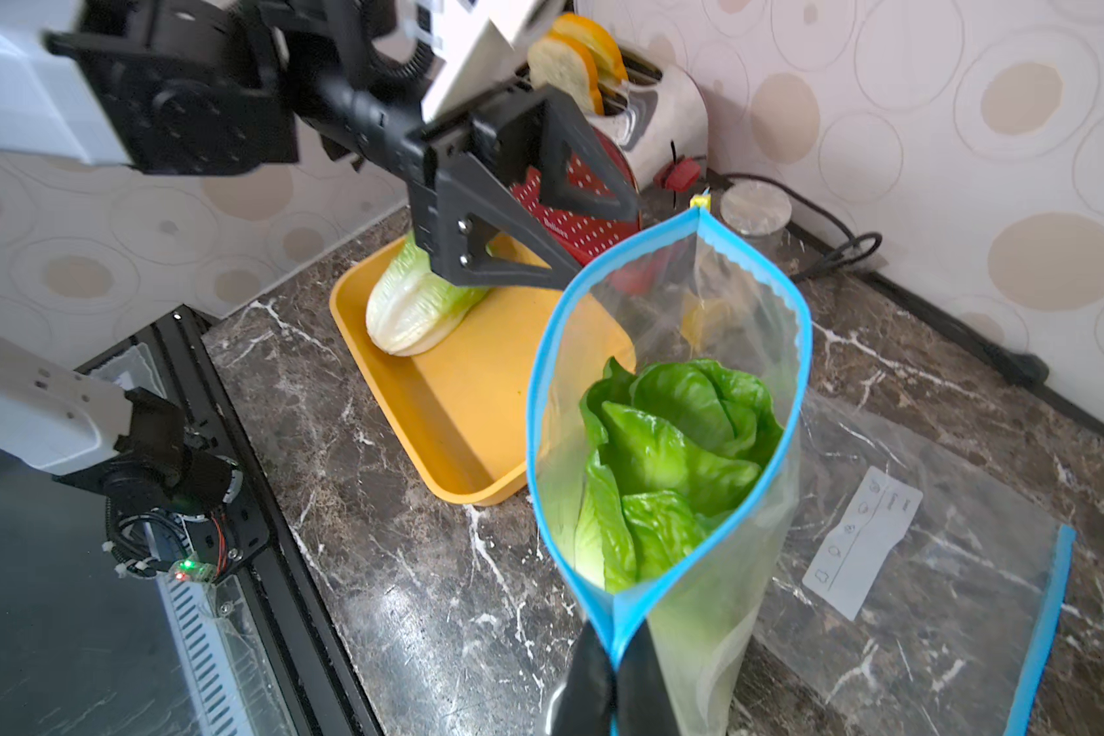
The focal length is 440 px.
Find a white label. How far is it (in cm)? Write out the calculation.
Location: (874, 522)
Opposite edges: (826, 600), (898, 481)
Apparent span = sqrt((898 - 826)^2 + (600 - 481)^2) = 139 px
Actual span: about 14.0 cm
Distance from the camera = focal length * actual span / apparent span = 440 * 14.0 / 139 = 44.3 cm
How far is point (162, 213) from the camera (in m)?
0.570
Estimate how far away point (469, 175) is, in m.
0.209
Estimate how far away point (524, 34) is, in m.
0.206
